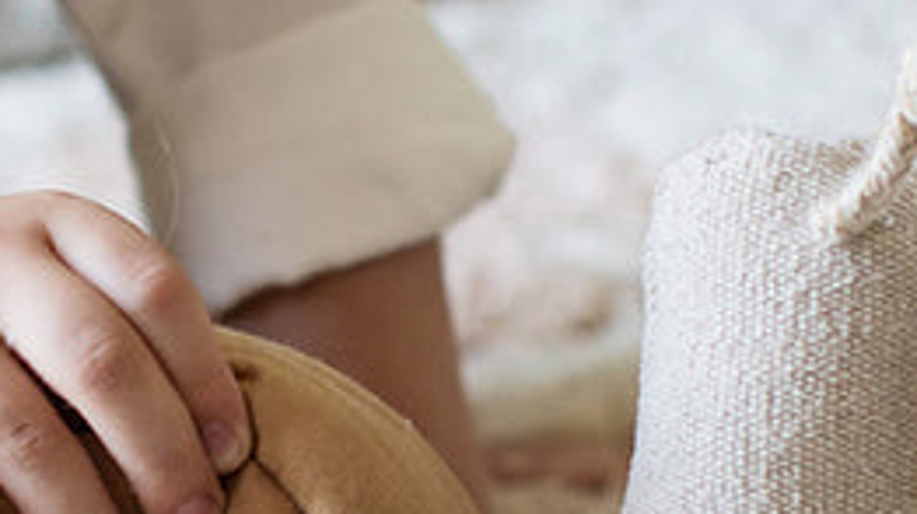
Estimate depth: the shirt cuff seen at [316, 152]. 111.5 cm
